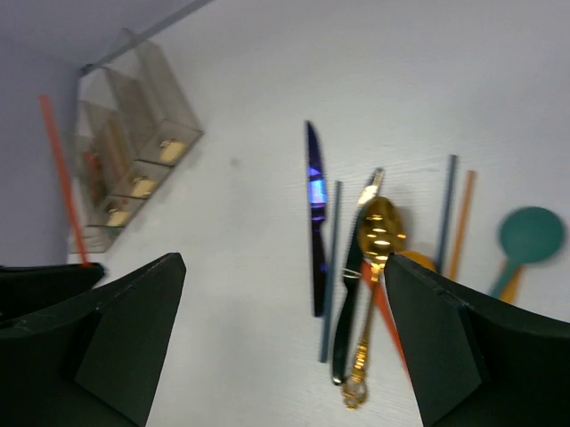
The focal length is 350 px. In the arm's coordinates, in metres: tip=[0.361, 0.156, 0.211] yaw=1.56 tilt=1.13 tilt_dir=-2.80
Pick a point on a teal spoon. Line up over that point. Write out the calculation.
Teal spoon: at (531, 235)
Going straight down, the gripper lands at: (423, 263)
Gap right in the picture ≈ 0.081 m
Gap up in the picture ≈ 0.019 m
Picture right, in the arm's axes = (cos(yaw), sin(yaw)) = (cos(1.56), sin(1.56)) = (0.011, 1.000)
Picture up, in the arm's axes = (-sin(yaw), cos(yaw)) = (-1.000, 0.011)
Move = gap right × picture right + gap up × picture up = 0.081 × (0.011, 1.000) + 0.019 × (-1.000, 0.011) = (-0.018, 0.081) m
New position = tip + move = (0.361, 0.156) + (-0.018, 0.081) = (0.343, 0.237) m
Distance to move = √((-0.018)² + 0.081²) = 0.083 m
Already lined up (within 0.02 m)? 0.083 ≥ 0.02, so no
